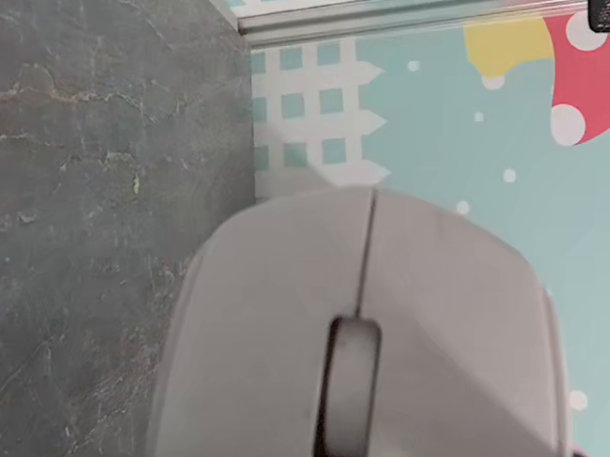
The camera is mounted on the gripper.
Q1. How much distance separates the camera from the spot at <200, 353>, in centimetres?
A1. 8.6 cm.

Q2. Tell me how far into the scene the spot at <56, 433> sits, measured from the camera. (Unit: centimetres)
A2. 36.8 cm.

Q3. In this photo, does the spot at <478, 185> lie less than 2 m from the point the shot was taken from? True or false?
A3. True.

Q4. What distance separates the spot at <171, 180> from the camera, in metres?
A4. 0.533 m.

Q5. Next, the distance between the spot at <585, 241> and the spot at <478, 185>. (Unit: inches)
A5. 5.1 in.

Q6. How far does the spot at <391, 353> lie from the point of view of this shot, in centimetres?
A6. 8.1 cm.

